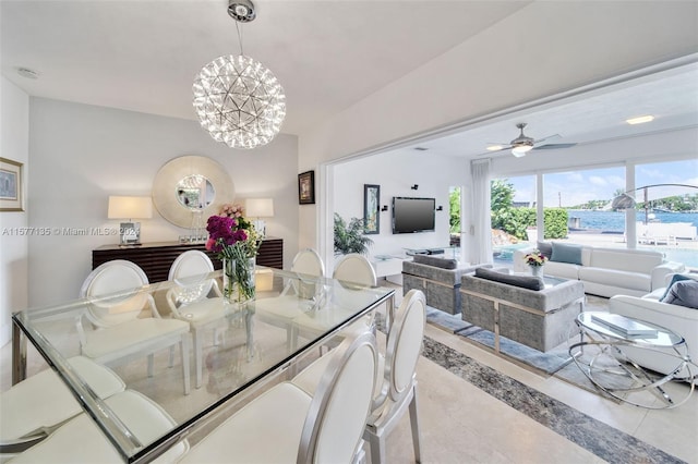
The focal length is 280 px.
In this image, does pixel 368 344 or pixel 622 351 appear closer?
pixel 368 344

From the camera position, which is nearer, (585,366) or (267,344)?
(267,344)

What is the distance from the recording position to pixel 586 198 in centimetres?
574

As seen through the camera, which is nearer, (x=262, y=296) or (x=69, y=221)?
(x=262, y=296)

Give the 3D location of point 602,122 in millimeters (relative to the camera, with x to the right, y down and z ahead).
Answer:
(3848, -1663, 4254)

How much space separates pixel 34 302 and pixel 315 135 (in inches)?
157

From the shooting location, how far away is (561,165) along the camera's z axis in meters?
5.90

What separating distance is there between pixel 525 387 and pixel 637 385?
913 mm

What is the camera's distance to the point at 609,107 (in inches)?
143

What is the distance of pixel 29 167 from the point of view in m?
3.14

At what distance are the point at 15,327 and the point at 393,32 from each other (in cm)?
290

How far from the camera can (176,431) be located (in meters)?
0.79

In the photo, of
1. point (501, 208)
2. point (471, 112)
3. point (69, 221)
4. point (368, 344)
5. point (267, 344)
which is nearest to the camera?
point (368, 344)

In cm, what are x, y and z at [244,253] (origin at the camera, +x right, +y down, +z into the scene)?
(-70, 14, 187)

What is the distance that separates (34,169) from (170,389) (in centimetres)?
369

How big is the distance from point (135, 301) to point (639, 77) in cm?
343

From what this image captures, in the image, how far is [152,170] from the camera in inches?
147

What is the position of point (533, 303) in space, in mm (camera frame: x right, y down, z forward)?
(1616, 625, 2451)

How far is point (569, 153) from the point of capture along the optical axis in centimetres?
577

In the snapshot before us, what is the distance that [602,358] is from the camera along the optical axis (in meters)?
2.63

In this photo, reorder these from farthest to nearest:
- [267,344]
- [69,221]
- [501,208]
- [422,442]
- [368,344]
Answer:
[501,208]
[69,221]
[422,442]
[267,344]
[368,344]

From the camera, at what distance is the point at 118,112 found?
11.6 feet

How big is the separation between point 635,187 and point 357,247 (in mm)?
5109
